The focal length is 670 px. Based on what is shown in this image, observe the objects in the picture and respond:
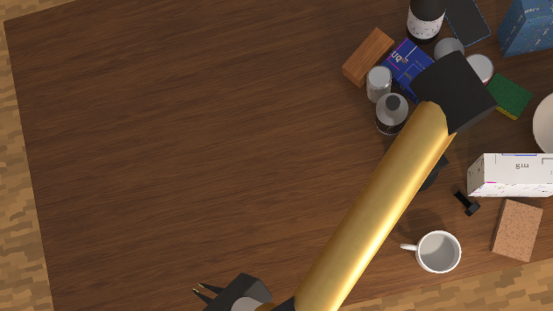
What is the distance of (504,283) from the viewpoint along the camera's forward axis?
90.72 inches

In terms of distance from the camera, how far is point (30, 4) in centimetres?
272.9

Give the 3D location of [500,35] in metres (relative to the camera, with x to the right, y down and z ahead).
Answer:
(0.503, -0.269, 1.514)

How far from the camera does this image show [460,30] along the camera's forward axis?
1550mm

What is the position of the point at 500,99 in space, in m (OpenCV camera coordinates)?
(0.494, -0.123, 1.484)

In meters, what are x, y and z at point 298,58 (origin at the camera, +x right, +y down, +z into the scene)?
(0.052, -0.230, 1.601)

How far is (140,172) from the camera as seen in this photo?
1609 millimetres

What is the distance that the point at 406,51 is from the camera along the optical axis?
4.957ft

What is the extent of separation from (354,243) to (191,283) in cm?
75.5

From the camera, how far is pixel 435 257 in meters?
1.479

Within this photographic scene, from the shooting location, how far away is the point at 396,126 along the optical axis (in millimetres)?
1452

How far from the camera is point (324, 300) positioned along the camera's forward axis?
0.883 metres

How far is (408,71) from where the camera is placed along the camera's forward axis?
1.502 meters
